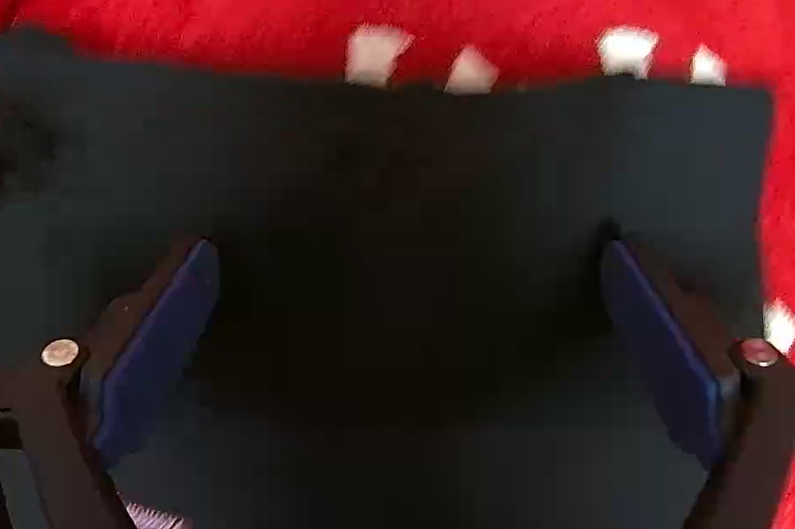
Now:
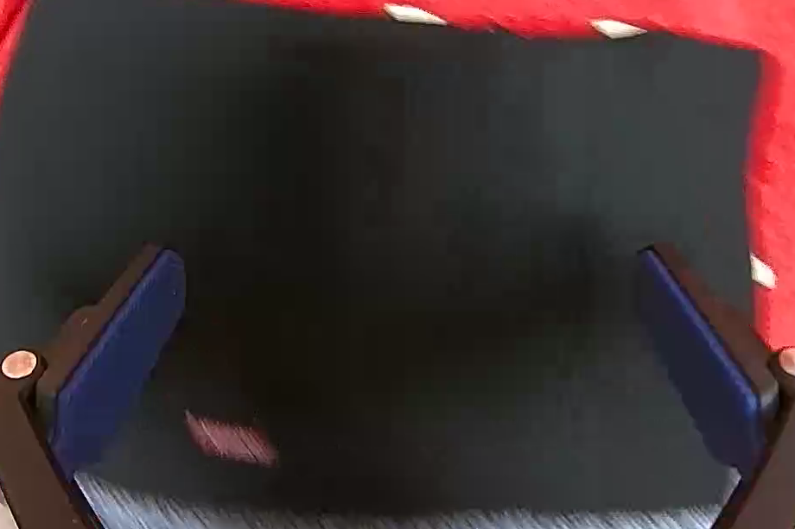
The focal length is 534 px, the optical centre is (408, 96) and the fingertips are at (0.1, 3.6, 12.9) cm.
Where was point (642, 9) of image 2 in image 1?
[656, 11]
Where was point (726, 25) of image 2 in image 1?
[755, 27]
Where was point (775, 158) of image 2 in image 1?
out of view
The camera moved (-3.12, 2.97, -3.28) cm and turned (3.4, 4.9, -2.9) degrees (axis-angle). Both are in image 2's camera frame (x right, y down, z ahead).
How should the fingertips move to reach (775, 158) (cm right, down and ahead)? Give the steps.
Match in image 1: out of view, so can't triangulate
Depth ≈ 23.0 cm
Right of the camera ≈ 19.3 cm
Down from the camera ≈ 3.3 cm
From the fingertips = (right, down, depth) - fingertips = (19.3, 3.3, 23.0) - (0.1, 3.6, 12.9) = (19.2, -0.3, 10.1) cm
Between the fingers? no
